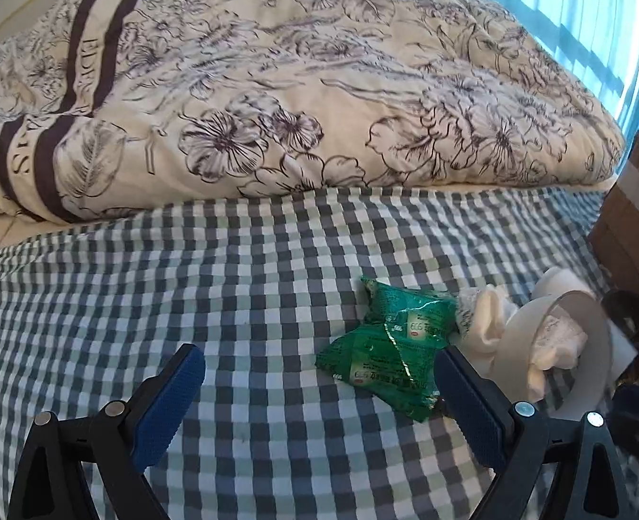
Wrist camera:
The distance separating the spot at pixel column 277, row 179 and the rumpled floral duvet seen at column 282, row 83 is roughly 11.3 centimetres.
The 3D distance between the spot at pixel column 356, row 347 and the checked cloth seen at column 235, row 282 comes to 9.4 centimetres.
Taking depth into account, the spot at pixel column 394, row 348 and the spot at pixel column 519, row 299 are 12.4 centimetres apart.
The checked cloth seen at column 235, row 282 has a depth from the camera of 19.4 centimetres.
The distance from the spot at pixel column 431, row 379 to the spot at pixel column 373, row 51 is 37.2 centimetres.
Along the depth axis, the rumpled floral duvet seen at column 282, row 83 lies beyond the spot at pixel column 394, row 348 by 10.7 centimetres.
The distance between the lens and the spot at pixel column 277, row 179 is 22.8 centimetres.
